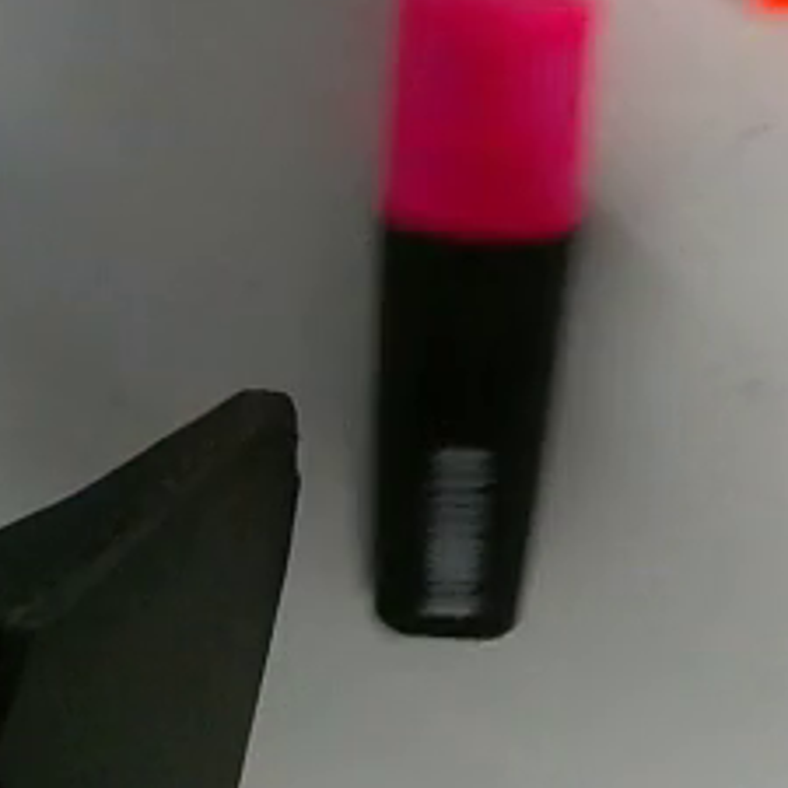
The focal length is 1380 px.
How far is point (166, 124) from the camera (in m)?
0.19
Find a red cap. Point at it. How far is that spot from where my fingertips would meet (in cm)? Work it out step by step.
Where the fingertips would meet: at (547, 427), depth ≈ 14.9 cm
Red cap: at (495, 47), depth ≈ 17.6 cm
Ahead = object depth - fingertip depth = 17.6 - 14.9 = 2.7 cm
Right of the fingertips ≈ -0.8 cm
Down from the fingertips ≈ -4.6 cm
Distance = sqrt(ahead^2 + right^2 + down^2) = sqrt(2.7^2 + (-0.8)^2 + (-4.6)^2) = 5.4 cm
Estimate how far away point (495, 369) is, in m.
0.20
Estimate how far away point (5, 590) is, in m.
0.09
